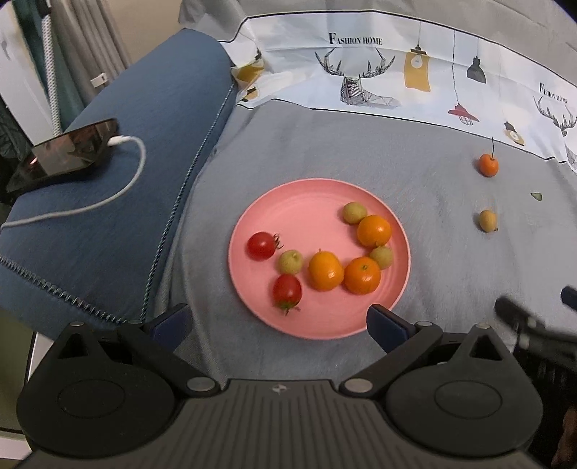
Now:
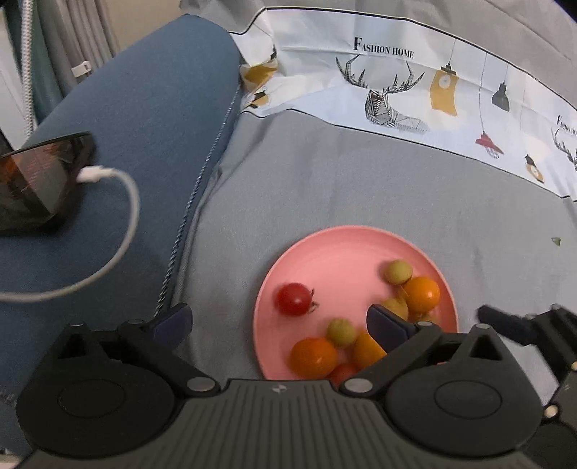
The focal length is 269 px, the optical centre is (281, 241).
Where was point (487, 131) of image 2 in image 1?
[461, 103]
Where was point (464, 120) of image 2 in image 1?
[437, 94]
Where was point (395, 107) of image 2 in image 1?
[369, 89]
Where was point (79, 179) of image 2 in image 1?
[109, 143]
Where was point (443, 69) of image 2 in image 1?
[412, 50]
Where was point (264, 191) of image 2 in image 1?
[249, 161]
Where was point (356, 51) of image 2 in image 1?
[332, 44]
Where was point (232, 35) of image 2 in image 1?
[221, 43]
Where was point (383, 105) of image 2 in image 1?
[357, 88]
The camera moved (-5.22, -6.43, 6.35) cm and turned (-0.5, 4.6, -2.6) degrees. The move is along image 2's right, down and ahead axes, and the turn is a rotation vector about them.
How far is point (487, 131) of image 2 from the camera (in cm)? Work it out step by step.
Same point in image 1: (461, 103)
Lens distortion: too large to triangulate
Depth by eye ≈ 40.8 cm
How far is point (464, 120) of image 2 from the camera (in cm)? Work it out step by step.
Same point in image 1: (437, 94)
Lens distortion: too large to triangulate
Depth by eye ≈ 41.7 cm
